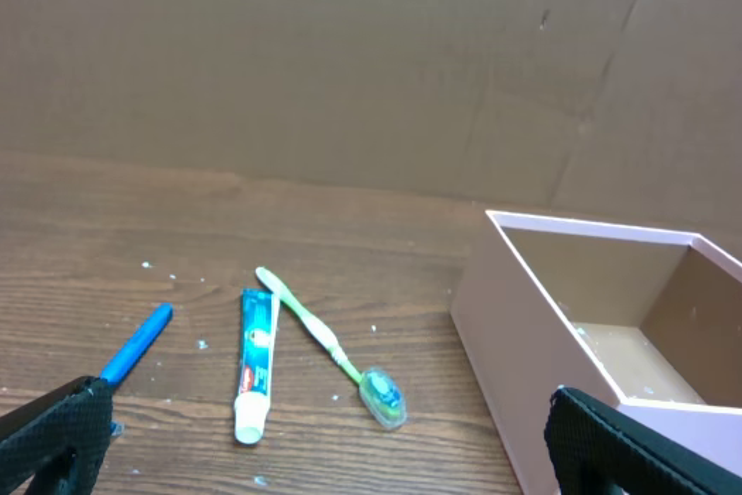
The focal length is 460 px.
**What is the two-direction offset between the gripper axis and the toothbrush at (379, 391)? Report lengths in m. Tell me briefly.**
Move 0.034 m to the right and 0.146 m down.

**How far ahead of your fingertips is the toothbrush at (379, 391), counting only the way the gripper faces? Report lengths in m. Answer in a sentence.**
Along where the gripper points, the separation between its tips and the toothbrush at (379, 391) is 0.155 m.

